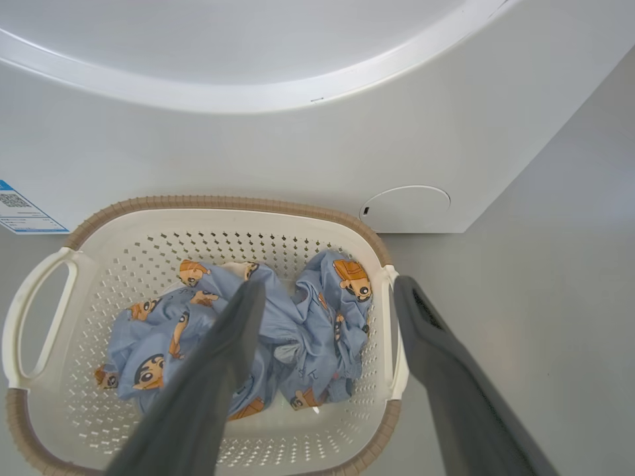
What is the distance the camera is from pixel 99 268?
1.019 ft

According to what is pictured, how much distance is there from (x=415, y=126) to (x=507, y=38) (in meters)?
0.09

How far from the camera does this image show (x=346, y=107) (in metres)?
0.24

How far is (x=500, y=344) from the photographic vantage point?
0.40 m

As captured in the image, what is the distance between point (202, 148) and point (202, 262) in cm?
13.7

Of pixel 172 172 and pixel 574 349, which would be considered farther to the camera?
pixel 574 349

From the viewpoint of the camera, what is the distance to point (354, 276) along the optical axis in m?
0.32

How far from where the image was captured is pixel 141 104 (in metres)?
0.24

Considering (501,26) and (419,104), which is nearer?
(501,26)

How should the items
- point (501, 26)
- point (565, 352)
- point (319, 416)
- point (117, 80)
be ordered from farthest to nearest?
point (565, 352)
point (319, 416)
point (117, 80)
point (501, 26)

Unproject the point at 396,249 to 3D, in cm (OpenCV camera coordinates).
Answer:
(11.1, 1.7, 45.3)

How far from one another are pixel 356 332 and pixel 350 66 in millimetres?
232

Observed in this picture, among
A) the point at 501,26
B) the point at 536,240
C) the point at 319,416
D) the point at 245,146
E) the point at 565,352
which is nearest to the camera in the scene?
the point at 501,26

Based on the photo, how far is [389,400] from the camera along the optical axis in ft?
0.81

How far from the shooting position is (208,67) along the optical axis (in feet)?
0.76

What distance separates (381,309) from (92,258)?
263mm

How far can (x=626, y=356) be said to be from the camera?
0.40 m

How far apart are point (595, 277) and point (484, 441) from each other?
544 millimetres

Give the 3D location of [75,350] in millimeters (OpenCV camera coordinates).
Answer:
(-203, 95, 286)

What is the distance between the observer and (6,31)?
200mm

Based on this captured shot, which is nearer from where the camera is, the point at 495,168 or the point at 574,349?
the point at 495,168

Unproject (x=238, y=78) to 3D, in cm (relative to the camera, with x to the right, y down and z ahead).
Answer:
(-5.7, -11.6, 23.8)

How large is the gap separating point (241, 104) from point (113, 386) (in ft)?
0.91
